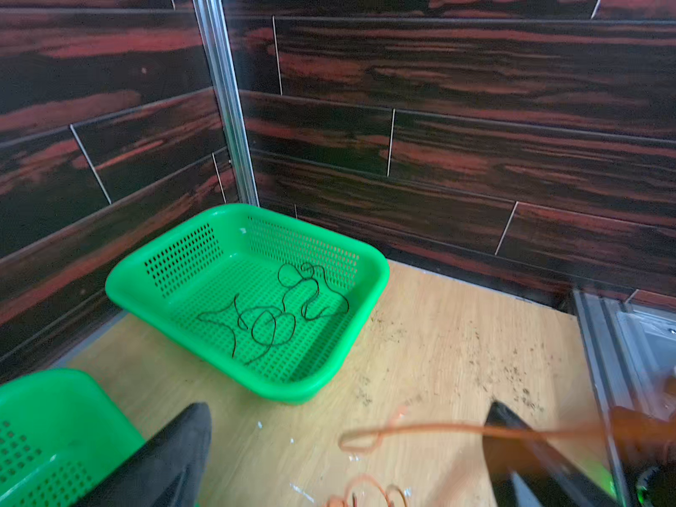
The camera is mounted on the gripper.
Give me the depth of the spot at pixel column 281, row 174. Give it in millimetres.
around 638 millimetres

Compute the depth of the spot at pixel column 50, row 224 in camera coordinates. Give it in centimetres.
around 38.1 centimetres

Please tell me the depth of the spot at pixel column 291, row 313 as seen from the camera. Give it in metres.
around 0.471 metres

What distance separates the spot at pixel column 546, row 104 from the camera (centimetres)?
around 38.5 centimetres

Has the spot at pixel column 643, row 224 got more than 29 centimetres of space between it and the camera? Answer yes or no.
yes

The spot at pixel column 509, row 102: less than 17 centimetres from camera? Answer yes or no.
no

